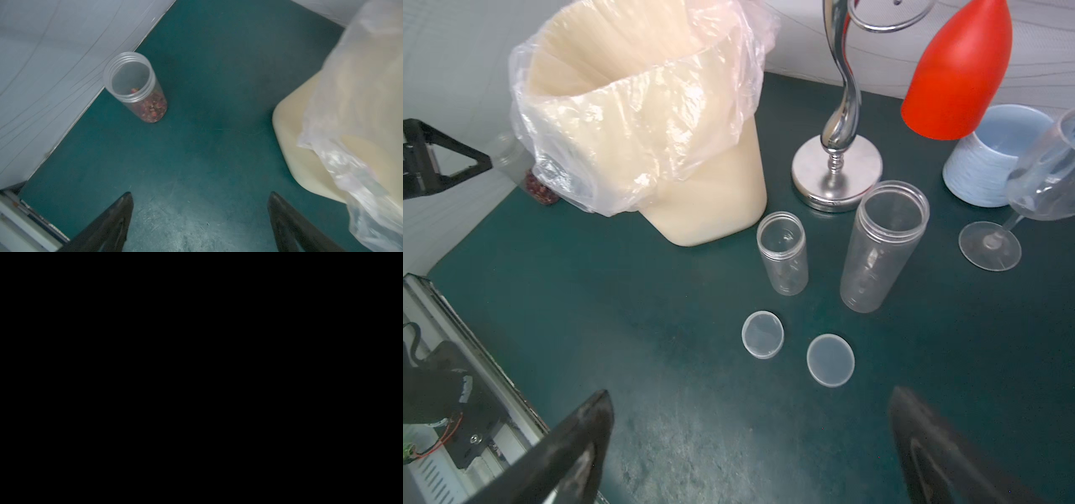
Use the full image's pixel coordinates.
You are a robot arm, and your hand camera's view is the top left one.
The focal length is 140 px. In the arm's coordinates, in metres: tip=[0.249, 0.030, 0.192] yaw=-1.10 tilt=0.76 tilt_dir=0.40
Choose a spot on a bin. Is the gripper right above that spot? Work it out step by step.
Bin: at (305, 130)
Going straight down, the gripper lands at: (192, 178)
Gap right in the picture ~ 0.126 m
Gap up in the picture ~ 0.057 m
Picture right, in the arm's axes = (cos(yaw), sin(yaw)) = (cos(-1.10), sin(-1.10)) = (0.454, -0.891)
Picture up, in the arm's axes = (-sin(yaw), cos(yaw)) = (0.891, 0.454)
Move = gap right * picture right + gap up * picture up = 0.126 * (0.454, -0.891) + 0.057 * (0.891, 0.454) = (0.108, -0.086) m
New position = tip + move = (0.249, 0.030) + (0.108, -0.086) = (0.357, -0.056) m
Distance to move = sqrt(0.108**2 + (-0.086)**2) = 0.138 m
Lined up (within 0.02 m)? 0.138 >= 0.02, so no
